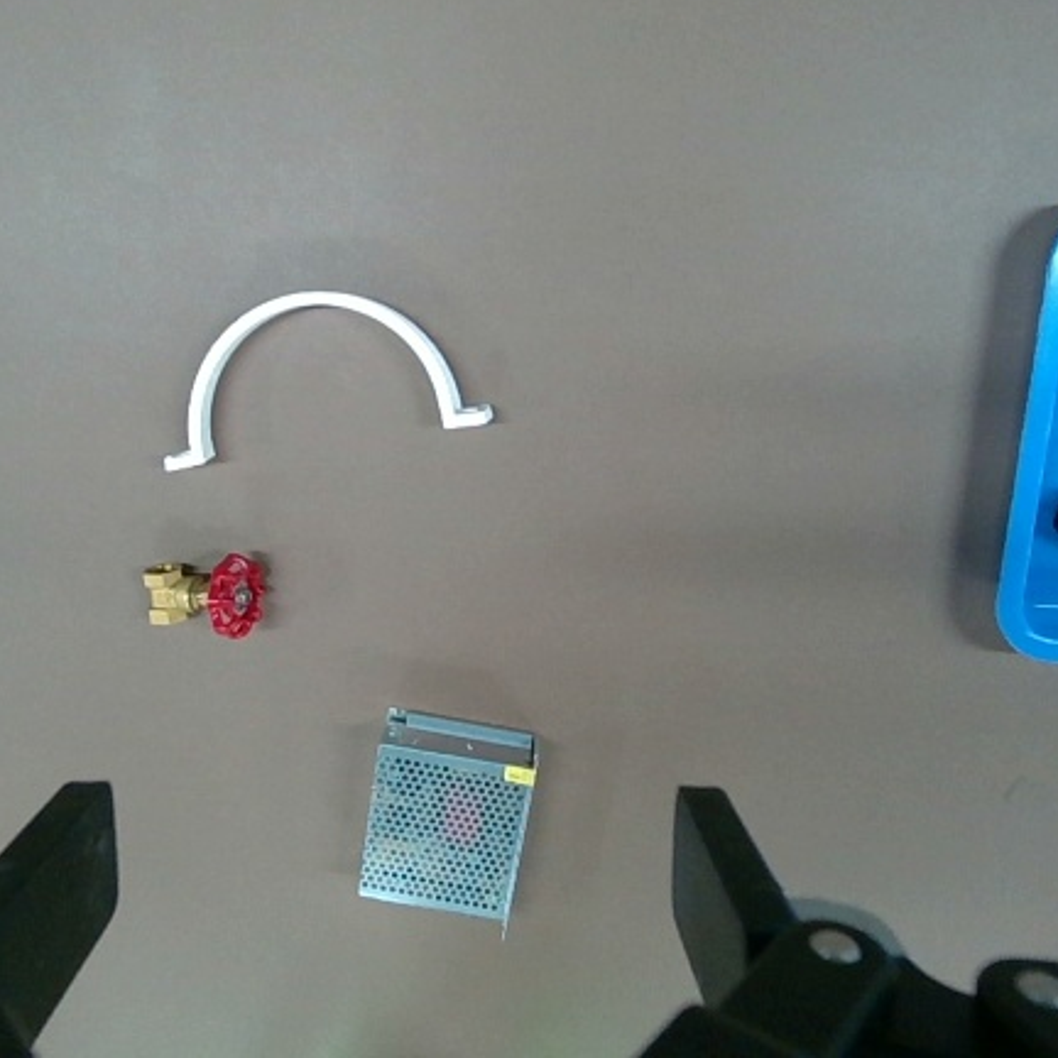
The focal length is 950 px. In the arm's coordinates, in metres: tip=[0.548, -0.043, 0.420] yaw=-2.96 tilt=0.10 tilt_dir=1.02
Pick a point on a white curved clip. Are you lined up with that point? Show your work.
White curved clip: at (459, 415)
Where the gripper would land: (486, 467)
Error right in the picture ≈ -0.014 m
Error up in the picture ≈ 0.035 m
Picture right, in the arm's axes = (cos(yaw), sin(yaw)) = (cos(-2.96), sin(-2.96)) = (-0.984, -0.181)
Picture up, in the arm's axes = (-sin(yaw), cos(yaw)) = (0.181, -0.984)
Move = error right × picture right + error up × picture up = -0.014 × (-0.984, -0.181) + 0.035 × (0.181, -0.984) = (0.020, -0.032) m
Goal = tip + move = (0.548, -0.043) + (0.020, -0.032) = (0.568, -0.075) m
Length of the move = √(0.020² + (-0.032)²) = 0.038 m
Lined up (within 0.02 m)? 0.038 ≥ 0.02, so no
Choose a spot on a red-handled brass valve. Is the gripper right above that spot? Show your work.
Red-handled brass valve: at (231, 591)
Where the gripper would land: (486, 467)
Error right in the picture ≈ -0.152 m
Error up in the picture ≈ -0.070 m
Picture right, in the arm's axes = (cos(yaw), sin(yaw)) = (cos(-2.96), sin(-2.96)) = (-0.984, -0.181)
Picture up, in the arm's axes = (-sin(yaw), cos(yaw)) = (0.181, -0.984)
Move = error right × picture right + error up × picture up = -0.152 × (-0.984, -0.181) + (-0.070) × (0.181, -0.984) = (0.137, 0.096) m
Goal = tip + move = (0.548, -0.043) + (0.137, 0.096) = (0.685, 0.053) m
Length of the move = √(0.137² + 0.096²) = 0.167 m
Lined up (within 0.02 m)? 0.167 ≥ 0.02, so no
